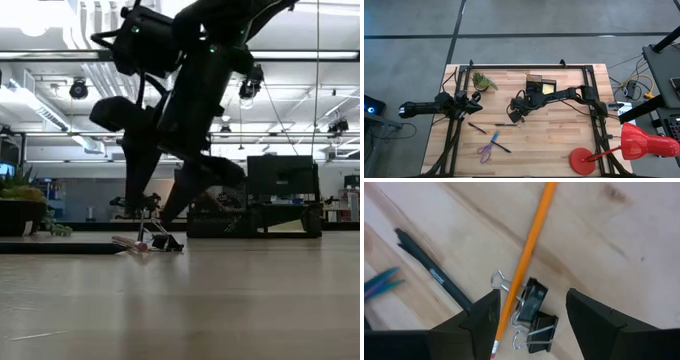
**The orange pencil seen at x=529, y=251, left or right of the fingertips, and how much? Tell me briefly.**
About 4 mm left, I think.

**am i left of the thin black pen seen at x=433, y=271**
No

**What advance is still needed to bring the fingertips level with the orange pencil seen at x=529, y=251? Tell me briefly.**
Around 35 mm to go.

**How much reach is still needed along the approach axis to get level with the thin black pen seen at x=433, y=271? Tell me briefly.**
56 mm in the pointing direction.

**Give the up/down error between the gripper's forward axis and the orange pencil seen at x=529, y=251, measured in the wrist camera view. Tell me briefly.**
About 24 mm up.

